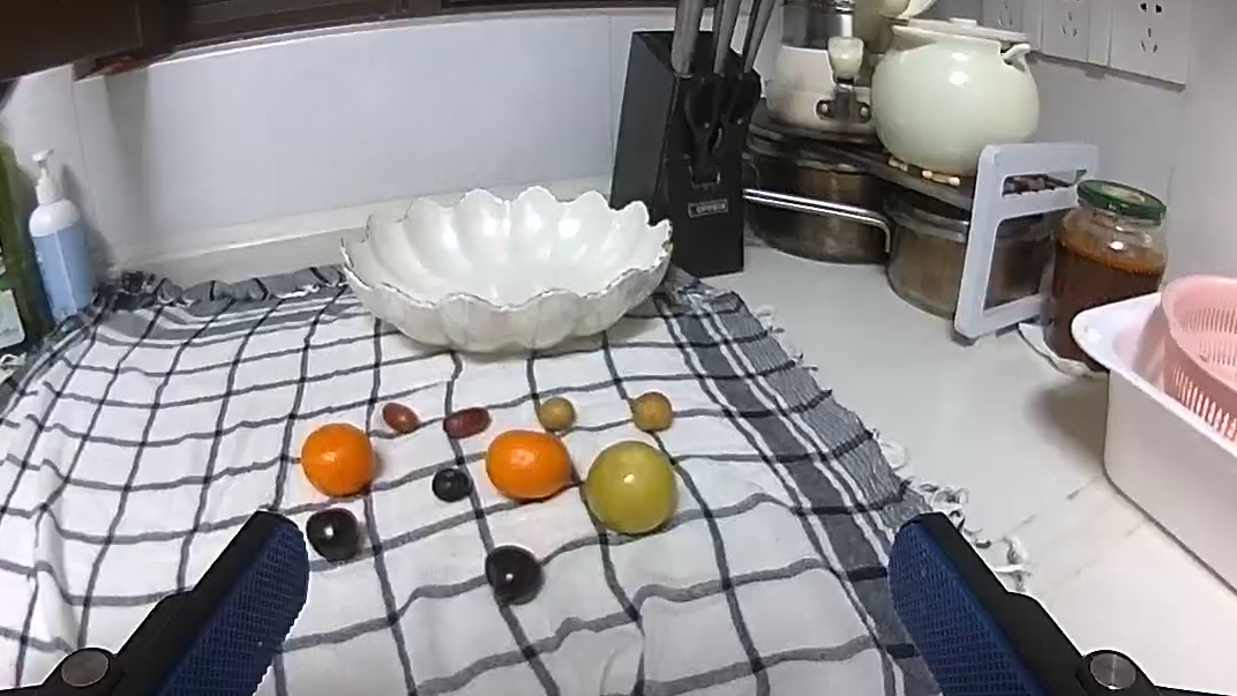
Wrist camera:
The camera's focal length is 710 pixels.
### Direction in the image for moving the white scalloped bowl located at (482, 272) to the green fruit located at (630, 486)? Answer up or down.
Down

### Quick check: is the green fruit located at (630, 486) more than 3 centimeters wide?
Yes

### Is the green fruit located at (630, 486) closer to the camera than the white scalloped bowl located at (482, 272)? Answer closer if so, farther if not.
Closer

